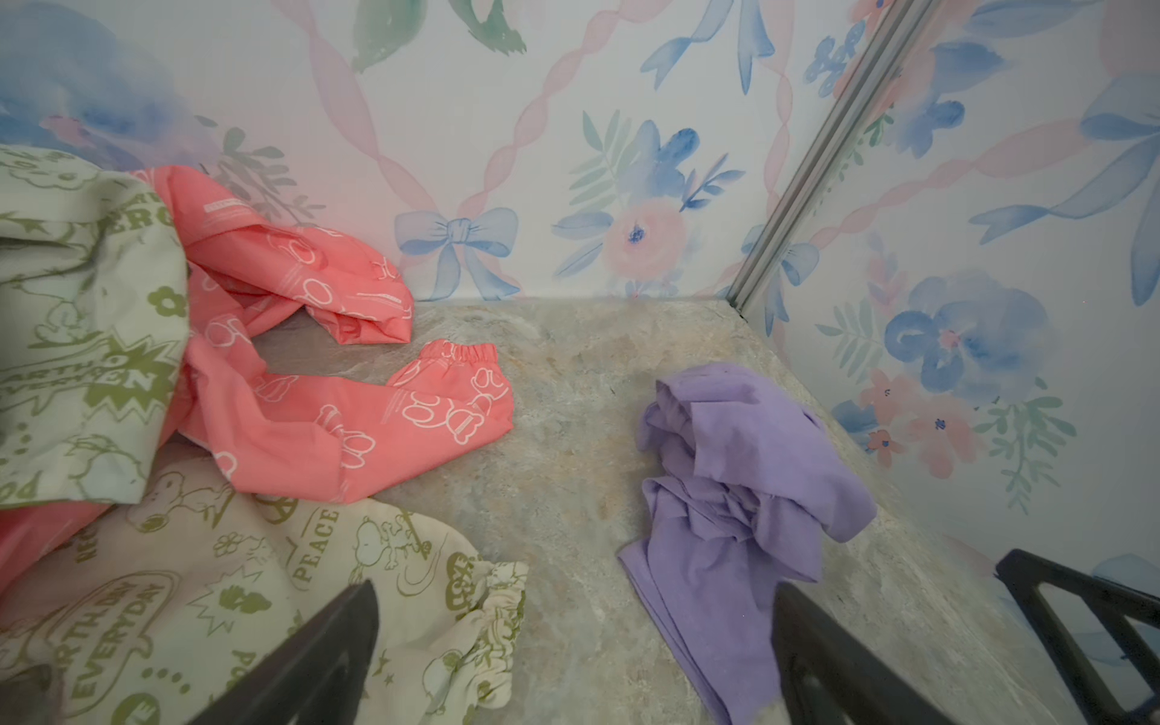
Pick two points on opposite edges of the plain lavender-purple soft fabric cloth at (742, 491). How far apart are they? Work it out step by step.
Physical span ≈ 20.9 cm
Opposite edges: (664, 638), (792, 399)
Span in the image = √((792 − 664)² + (638 − 399)²) = 271 px
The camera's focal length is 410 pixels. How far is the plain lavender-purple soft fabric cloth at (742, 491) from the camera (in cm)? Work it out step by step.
Distance from the camera = focal length × physical span ÷ span in the image = 410 × 20.9 ÷ 271 = 31.6 cm
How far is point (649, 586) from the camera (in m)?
0.33
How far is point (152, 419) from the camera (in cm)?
20.9
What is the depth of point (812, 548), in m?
0.31
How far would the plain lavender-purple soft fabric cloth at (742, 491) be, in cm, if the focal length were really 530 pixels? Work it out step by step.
Distance from the camera = focal length × physical span ÷ span in the image = 530 × 20.9 ÷ 271 = 40.9 cm
